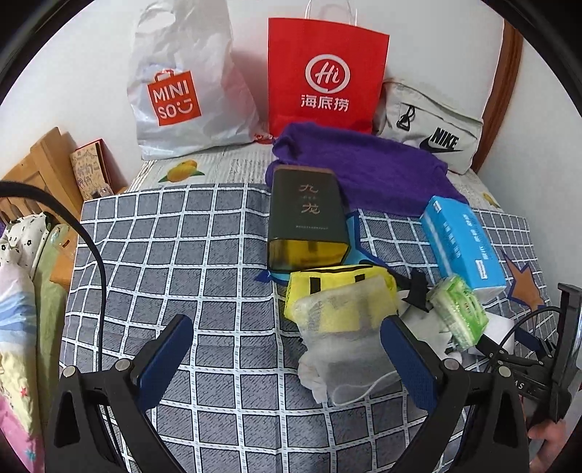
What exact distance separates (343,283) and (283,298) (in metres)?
0.063

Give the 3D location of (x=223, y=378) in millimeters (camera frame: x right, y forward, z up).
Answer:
(-58, 175, -115)

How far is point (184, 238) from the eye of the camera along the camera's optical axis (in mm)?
264

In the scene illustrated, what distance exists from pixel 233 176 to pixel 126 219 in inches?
7.50

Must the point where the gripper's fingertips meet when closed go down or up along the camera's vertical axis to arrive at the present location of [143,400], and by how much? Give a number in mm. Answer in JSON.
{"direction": "down", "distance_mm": 17}

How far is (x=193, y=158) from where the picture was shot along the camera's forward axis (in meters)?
0.379

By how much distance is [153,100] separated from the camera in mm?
263

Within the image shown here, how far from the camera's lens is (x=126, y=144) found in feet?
1.642

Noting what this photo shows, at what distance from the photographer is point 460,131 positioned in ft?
1.211

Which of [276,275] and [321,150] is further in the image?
[321,150]

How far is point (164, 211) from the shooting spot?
0.281 meters

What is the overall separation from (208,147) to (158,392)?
0.416m

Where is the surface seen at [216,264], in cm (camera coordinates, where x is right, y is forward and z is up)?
(-8.2, 24.8, -1.3)

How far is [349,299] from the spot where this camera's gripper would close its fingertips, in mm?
85

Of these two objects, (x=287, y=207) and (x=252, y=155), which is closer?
(x=287, y=207)

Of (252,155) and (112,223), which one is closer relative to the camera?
(112,223)

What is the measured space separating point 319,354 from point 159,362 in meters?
0.136

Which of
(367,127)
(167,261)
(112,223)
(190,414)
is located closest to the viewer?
(190,414)

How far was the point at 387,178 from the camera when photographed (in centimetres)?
36.8

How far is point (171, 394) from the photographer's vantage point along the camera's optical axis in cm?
16.0

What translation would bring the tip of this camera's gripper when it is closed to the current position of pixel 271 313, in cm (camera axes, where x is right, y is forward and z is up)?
(-1.5, 8.8, -2.6)

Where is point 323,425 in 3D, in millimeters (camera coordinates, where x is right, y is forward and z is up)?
(32, 152, -152)

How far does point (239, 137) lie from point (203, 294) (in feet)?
1.017

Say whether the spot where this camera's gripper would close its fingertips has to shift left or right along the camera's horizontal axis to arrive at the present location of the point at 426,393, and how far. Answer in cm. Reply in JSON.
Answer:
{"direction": "right", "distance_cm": 5.1}

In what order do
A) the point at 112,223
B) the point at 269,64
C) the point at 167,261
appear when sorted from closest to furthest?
the point at 167,261, the point at 112,223, the point at 269,64

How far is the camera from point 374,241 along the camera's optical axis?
0.280 metres

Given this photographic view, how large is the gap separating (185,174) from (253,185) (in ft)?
0.470
